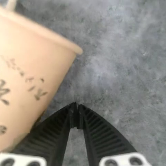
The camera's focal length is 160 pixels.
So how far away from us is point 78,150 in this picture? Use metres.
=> about 0.129 metres
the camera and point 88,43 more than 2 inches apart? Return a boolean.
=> true
